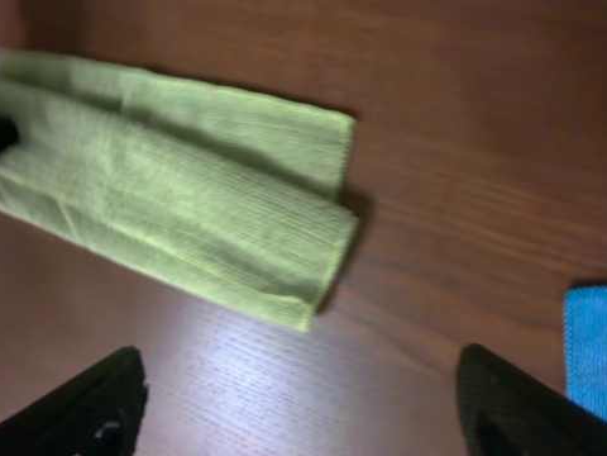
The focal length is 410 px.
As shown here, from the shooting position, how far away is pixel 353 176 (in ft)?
0.78

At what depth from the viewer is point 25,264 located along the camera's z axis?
0.32 metres

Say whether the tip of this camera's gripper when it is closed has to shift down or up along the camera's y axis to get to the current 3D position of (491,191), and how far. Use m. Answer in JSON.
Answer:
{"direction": "up", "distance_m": 0.053}

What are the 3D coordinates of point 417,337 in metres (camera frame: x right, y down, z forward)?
(0.065, 0.062, 0.233)

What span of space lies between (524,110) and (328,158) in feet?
0.34

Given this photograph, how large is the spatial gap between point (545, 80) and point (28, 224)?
363 millimetres

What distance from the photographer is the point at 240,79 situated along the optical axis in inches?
10.10

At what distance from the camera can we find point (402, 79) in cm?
22.8

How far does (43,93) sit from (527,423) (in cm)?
34.8

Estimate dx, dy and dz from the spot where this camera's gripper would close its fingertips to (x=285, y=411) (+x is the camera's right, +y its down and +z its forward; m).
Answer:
(-0.009, 0.081, 0.165)

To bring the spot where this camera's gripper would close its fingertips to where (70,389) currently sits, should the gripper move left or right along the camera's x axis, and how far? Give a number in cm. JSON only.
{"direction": "left", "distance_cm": 3.8}

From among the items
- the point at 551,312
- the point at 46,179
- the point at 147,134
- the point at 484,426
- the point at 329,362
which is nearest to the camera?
the point at 484,426

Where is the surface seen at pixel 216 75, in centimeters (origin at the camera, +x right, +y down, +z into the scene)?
(-5.6, -9.8, 26.2)

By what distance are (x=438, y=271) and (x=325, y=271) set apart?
2.50 inches

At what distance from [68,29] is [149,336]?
0.23m

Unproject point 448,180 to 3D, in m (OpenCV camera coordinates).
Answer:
(0.079, -0.026, 0.224)

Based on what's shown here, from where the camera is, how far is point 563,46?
20.5 centimetres

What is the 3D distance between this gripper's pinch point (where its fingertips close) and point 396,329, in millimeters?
154

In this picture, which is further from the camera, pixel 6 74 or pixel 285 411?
pixel 6 74

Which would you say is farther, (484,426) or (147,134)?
(147,134)

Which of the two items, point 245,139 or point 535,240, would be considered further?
point 245,139

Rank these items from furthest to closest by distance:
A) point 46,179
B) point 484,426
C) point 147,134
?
point 46,179, point 147,134, point 484,426

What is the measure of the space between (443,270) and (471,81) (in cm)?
10.2

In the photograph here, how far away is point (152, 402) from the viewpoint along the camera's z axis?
0.29m

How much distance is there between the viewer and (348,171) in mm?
240

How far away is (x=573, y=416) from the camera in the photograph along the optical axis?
0.206 ft

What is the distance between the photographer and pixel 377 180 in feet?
0.77
